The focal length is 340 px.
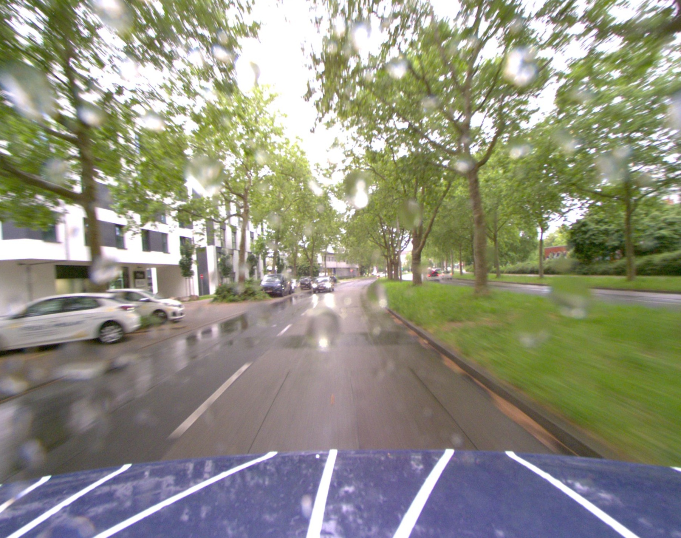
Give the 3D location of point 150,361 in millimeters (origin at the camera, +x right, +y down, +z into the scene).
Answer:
(-4315, 2105, 7666)

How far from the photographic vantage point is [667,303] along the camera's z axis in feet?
57.6

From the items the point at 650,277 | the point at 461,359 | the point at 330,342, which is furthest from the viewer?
the point at 650,277

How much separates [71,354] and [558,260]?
61637 millimetres

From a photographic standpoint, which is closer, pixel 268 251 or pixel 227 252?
pixel 268 251

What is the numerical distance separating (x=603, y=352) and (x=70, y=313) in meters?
11.9

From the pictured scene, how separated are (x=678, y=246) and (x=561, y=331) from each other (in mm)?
32776

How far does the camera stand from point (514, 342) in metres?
6.61

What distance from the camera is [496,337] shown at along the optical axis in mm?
8128

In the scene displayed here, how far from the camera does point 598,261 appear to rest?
4315cm

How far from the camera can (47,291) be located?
24983 millimetres

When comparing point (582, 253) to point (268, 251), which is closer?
point (268, 251)

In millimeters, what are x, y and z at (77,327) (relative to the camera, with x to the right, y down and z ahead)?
(-6913, 1543, 8843)

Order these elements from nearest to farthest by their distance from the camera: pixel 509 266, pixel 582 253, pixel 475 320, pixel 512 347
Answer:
pixel 512 347, pixel 475 320, pixel 582 253, pixel 509 266

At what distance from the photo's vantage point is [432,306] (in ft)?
47.3

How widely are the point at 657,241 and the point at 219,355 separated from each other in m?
37.6

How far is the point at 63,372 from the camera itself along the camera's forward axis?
7068mm

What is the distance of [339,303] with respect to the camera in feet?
79.9

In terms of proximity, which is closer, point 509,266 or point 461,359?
point 461,359

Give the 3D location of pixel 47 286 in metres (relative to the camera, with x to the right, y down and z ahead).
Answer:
(-21.70, 1.27, 24.98)

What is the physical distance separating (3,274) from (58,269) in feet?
13.3

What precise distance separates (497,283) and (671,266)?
1548 cm

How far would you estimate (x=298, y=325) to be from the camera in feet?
38.5
